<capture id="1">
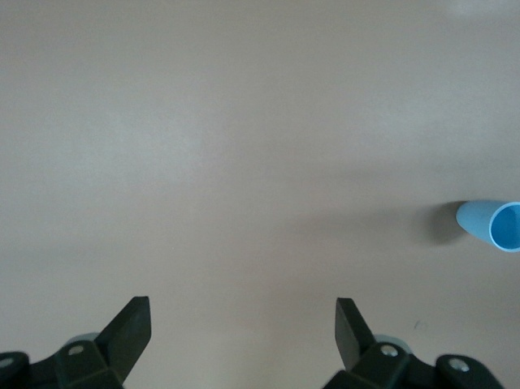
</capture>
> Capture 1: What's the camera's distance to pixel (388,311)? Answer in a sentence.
That's 61.3 centimetres.
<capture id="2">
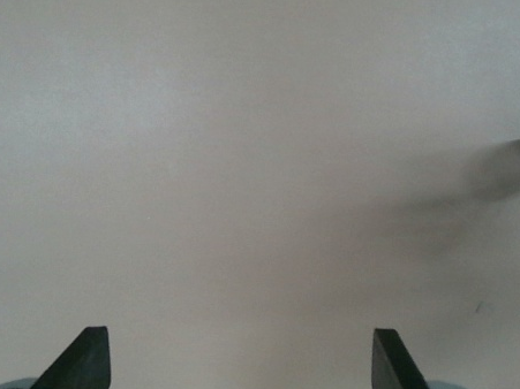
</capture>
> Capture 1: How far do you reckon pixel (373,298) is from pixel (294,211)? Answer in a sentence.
I'd say 23.3 centimetres.
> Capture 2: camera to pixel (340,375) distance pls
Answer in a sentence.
Its depth is about 67.1 centimetres.
